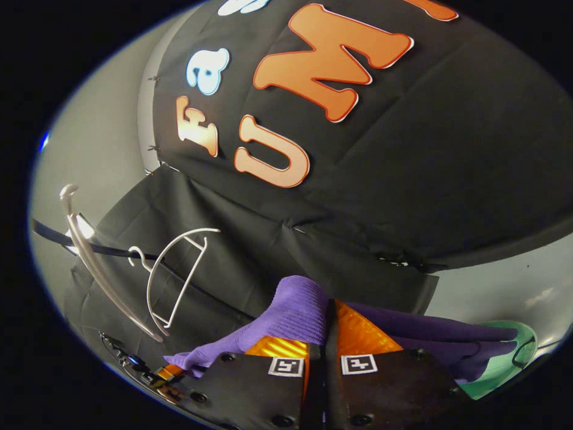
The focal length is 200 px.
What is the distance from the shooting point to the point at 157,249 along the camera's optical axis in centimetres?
96.4

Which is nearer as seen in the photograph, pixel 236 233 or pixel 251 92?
pixel 251 92

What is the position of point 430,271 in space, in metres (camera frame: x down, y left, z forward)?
(0.391, -0.846, 0.885)

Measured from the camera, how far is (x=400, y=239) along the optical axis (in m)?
0.746

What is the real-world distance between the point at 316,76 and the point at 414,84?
25.0 cm

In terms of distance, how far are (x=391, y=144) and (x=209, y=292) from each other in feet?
3.577

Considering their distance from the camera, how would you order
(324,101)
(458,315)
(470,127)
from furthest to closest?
1. (458,315)
2. (324,101)
3. (470,127)

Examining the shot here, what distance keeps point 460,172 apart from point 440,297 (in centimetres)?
90.3

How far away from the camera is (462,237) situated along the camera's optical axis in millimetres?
559

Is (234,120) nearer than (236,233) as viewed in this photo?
Yes

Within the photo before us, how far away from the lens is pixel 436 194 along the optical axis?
19.15 inches

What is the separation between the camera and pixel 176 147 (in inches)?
39.00

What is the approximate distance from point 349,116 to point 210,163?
2.484 ft

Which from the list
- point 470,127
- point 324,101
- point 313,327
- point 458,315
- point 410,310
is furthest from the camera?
point 410,310

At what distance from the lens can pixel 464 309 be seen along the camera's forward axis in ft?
1.868

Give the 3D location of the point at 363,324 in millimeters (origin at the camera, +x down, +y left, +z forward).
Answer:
(77, -45, 96)

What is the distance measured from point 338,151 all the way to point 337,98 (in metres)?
0.193

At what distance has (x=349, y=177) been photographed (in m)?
0.621

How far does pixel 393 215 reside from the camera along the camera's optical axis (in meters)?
0.663

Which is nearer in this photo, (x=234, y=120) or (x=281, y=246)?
(x=234, y=120)

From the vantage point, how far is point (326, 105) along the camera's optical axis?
447 mm

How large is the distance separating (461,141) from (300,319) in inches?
22.08

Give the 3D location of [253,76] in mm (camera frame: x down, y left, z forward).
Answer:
(-494, 131, 463)
